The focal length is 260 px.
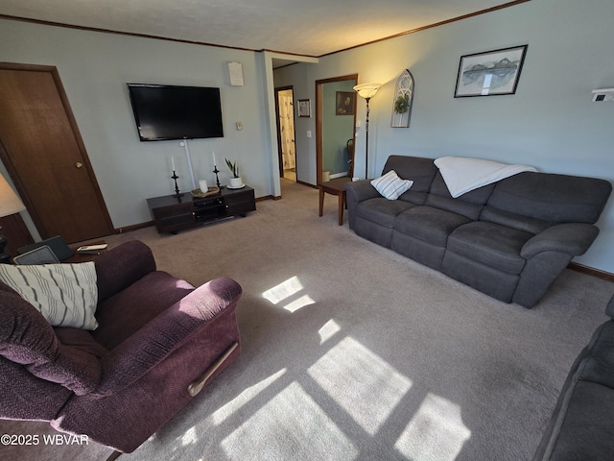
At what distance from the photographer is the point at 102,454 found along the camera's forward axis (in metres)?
1.21

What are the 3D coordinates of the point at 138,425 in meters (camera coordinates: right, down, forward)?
(-0.71, 0.82, 1.10)

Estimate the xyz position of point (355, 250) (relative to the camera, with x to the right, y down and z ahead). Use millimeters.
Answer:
(549, 223, 2963)

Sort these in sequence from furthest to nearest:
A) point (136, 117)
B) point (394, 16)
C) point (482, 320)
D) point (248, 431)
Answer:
point (136, 117) → point (394, 16) → point (482, 320) → point (248, 431)

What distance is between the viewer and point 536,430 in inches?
49.0

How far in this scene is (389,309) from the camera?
6.72 ft

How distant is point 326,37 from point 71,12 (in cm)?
268

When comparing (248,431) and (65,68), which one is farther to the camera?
(65,68)

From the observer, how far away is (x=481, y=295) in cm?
219

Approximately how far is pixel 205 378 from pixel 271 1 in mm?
2933

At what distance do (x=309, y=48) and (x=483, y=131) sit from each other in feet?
8.98

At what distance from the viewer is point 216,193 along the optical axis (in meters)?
3.72

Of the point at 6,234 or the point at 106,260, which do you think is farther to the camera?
the point at 6,234

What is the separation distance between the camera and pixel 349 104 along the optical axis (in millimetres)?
5711

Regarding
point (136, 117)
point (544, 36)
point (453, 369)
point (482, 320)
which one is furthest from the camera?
point (136, 117)

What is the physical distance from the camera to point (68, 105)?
9.63ft

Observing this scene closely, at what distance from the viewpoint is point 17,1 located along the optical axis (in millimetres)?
2176

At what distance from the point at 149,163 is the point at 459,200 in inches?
153

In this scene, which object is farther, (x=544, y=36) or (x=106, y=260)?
(x=544, y=36)

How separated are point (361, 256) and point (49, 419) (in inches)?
96.5

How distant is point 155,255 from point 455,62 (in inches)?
158

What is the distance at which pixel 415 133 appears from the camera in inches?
139

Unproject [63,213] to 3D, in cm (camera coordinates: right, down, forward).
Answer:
(-296, -20, 319)
